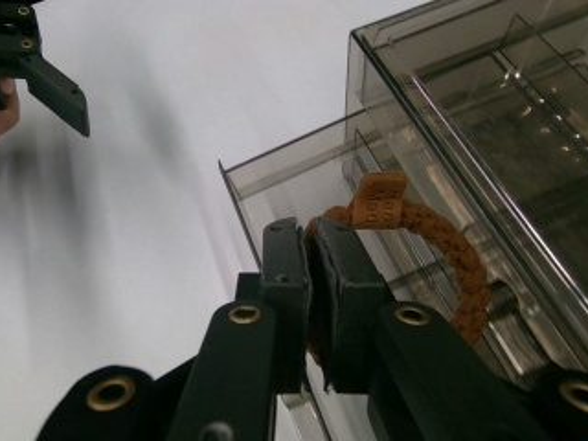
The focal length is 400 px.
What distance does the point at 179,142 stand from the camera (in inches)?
10.76

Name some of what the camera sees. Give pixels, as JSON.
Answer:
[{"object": "open drawer", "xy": [280, 184]}]

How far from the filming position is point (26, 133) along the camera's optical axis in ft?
0.95

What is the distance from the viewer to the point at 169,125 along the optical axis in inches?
11.05

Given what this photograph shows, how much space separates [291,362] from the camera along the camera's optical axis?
0.242ft

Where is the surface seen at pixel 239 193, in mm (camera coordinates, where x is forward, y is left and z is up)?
(200, 28, 13)

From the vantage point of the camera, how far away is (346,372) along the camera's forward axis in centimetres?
7.5

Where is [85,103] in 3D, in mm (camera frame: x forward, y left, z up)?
(190, 103, 58)

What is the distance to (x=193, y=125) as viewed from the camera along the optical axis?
0.914ft

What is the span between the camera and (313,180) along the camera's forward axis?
25.1 cm

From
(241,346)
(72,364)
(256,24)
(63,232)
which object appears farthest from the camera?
(256,24)

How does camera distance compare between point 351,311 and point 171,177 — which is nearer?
point 351,311

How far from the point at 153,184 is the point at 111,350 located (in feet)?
0.35

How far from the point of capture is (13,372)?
0.705ft

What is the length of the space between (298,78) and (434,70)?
0.13 meters

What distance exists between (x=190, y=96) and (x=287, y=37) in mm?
88

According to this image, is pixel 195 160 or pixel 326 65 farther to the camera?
pixel 326 65
